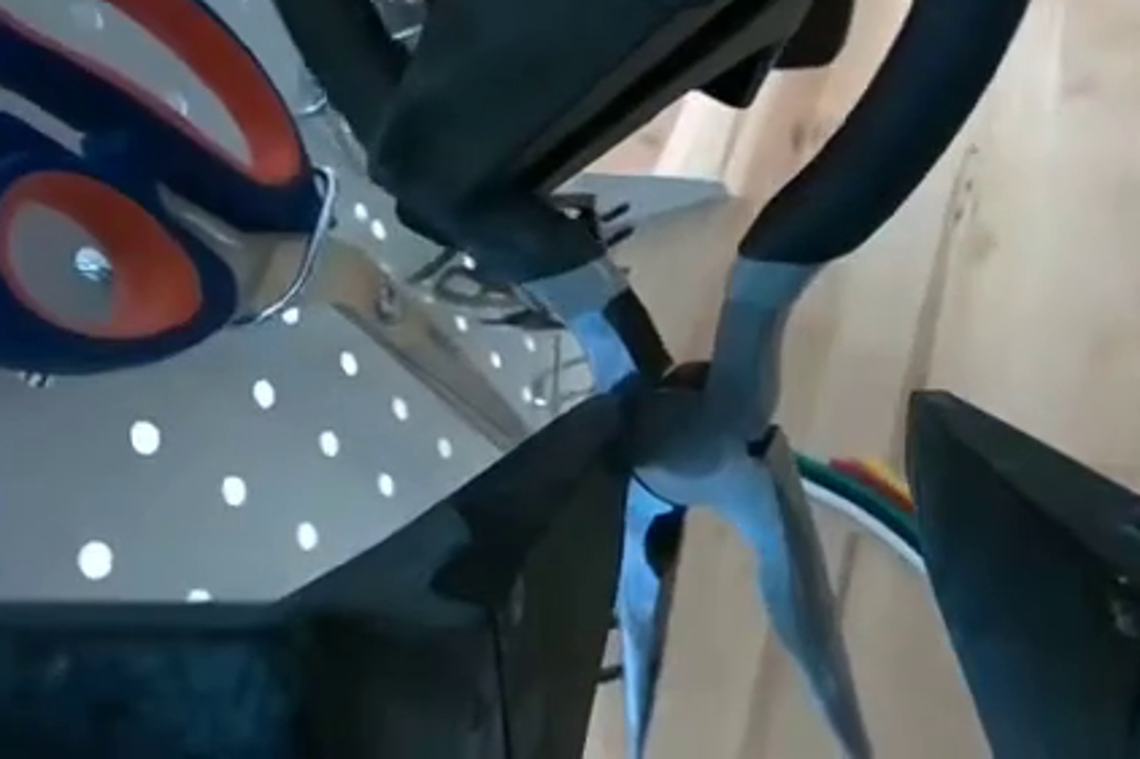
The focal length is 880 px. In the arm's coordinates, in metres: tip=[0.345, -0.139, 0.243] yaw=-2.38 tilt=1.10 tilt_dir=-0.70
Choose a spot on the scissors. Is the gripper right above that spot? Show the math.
Scissors: at (203, 217)
Going straight down, the gripper lands at: (781, 432)
Error right in the picture ~ -0.107 m
Error up in the picture ~ 0.060 m
Picture right, in the arm's axes = (cos(yaw), sin(yaw)) = (cos(-2.38), sin(-2.38)) = (-0.724, -0.690)
Picture up, in the arm's axes = (-sin(yaw), cos(yaw)) = (0.690, -0.724)
Move = error right * picture right + error up * picture up = -0.107 * (-0.724, -0.690) + 0.060 * (0.690, -0.724) = (0.119, 0.030) m
New position = tip + move = (0.345, -0.139) + (0.119, 0.030) = (0.464, -0.109) m
Length of the move = sqrt(0.119**2 + 0.030**2) = 0.123 m
Lined up (within 0.02 m)? 0.123 >= 0.02, so no
